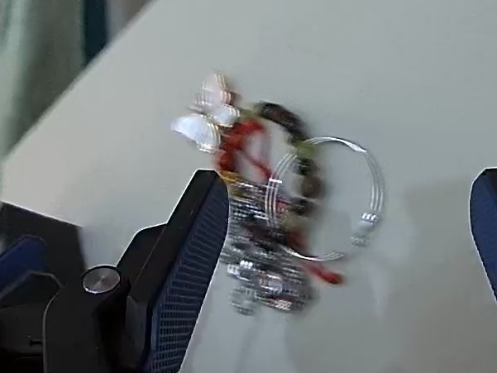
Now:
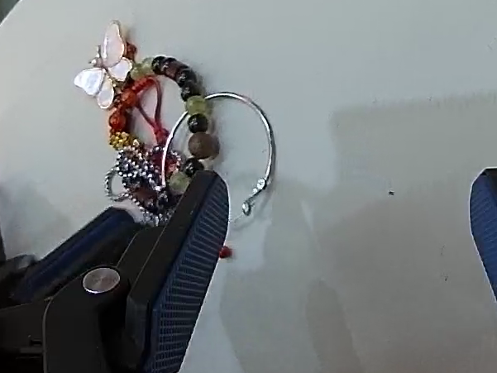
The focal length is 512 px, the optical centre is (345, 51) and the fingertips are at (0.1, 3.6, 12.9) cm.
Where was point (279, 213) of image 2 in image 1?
[388, 245]
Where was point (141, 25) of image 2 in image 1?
[243, 73]
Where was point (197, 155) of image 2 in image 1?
[306, 195]
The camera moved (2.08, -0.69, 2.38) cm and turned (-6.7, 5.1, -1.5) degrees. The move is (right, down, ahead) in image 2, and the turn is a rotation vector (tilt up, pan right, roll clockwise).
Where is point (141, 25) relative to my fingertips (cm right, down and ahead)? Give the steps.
Match in image 1: (243, 73)
Lens distortion: too large to triangulate
Depth by eye ≈ 22.6 cm
Right of the camera ≈ -9.5 cm
Down from the camera ≈ -1.2 cm
From the fingertips = (right, down, depth) - fingertips = (-9.5, -1.2, 22.6) - (0.1, 3.6, 12.9) = (-9.6, -4.8, 9.7) cm
Would closing now pinch that exact spot? no
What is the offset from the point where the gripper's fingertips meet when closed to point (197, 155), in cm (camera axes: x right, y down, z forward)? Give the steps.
Match in image 1: (306, 195)
Lens distortion: too large to triangulate
Depth by eye ≈ 17.8 cm
Right of the camera ≈ -5.4 cm
Down from the camera ≈ 3.8 cm
From the fingertips = (right, down, depth) - fingertips = (-5.4, 3.8, 17.8) - (0.1, 3.6, 12.9) = (-5.5, 0.2, 4.9) cm
Would closing now pinch that exact spot? no
